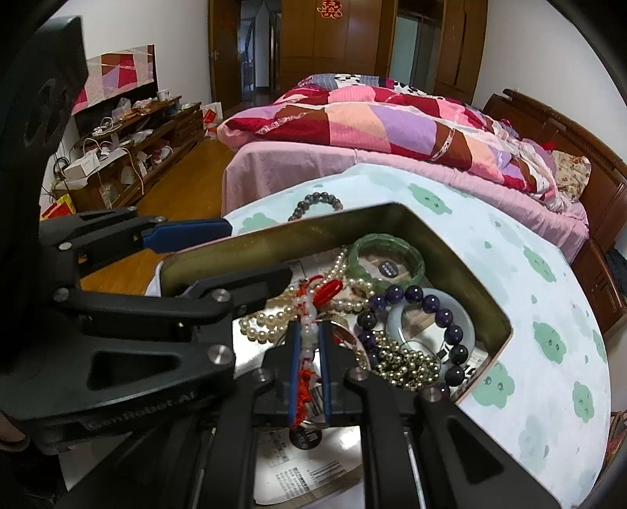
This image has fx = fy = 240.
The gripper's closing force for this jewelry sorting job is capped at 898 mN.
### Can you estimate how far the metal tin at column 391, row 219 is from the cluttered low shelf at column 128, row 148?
Around 63 inches, point to point.

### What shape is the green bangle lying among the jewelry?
A round ring

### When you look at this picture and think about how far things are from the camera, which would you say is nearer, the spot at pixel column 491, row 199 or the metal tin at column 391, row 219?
It's the metal tin at column 391, row 219.

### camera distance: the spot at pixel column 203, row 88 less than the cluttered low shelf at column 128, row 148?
no

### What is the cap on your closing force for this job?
898 mN

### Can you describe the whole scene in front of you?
My gripper is over an open container of beaded jewelry and bangles, which rests on a pale surface with a green pattern. Behind it is a bed with a colorful patchwork-style cover, and a cluttered low wooden unit stands on the left. Wooden doors are visible at the back of the room.

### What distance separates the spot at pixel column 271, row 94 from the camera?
Maybe 134 inches.

